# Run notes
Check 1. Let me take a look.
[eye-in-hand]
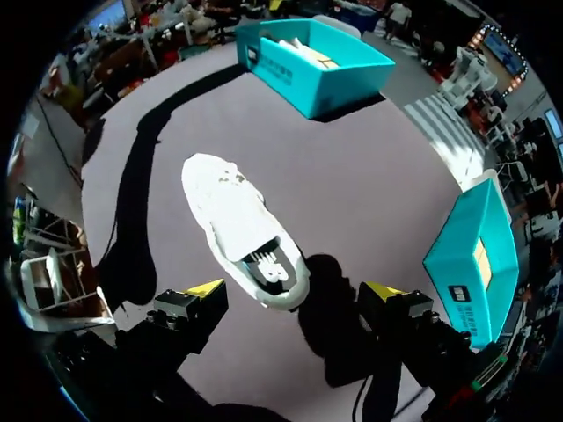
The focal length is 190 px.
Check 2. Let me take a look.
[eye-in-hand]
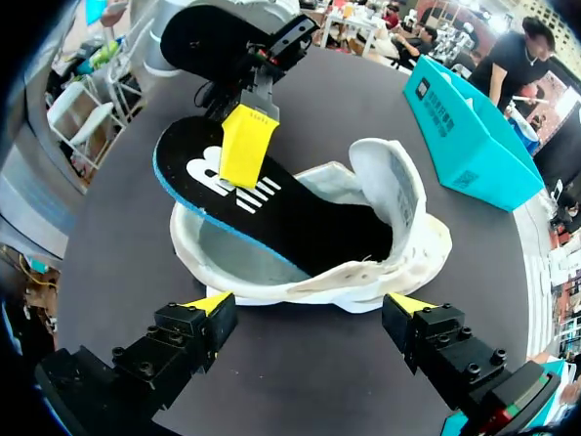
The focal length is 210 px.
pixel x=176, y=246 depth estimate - 11.1 cm
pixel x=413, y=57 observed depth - 170.8 cm
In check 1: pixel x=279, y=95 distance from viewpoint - 40.1 cm
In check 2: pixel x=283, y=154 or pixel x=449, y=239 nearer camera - Pixel x=449, y=239
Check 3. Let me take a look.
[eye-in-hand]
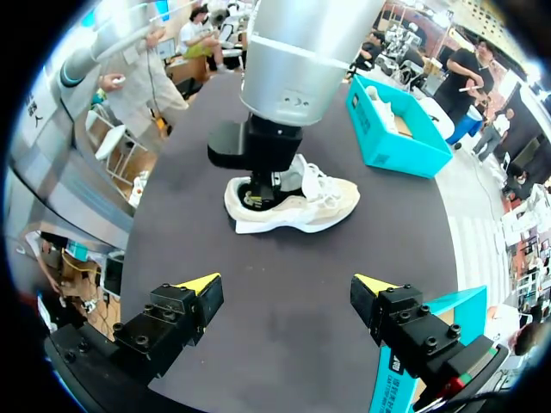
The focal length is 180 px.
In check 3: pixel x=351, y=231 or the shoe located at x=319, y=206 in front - The shoe located at x=319, y=206
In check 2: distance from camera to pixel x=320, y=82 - 40.7 cm
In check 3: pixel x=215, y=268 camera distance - 34.4 cm
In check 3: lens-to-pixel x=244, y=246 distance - 37.0 cm
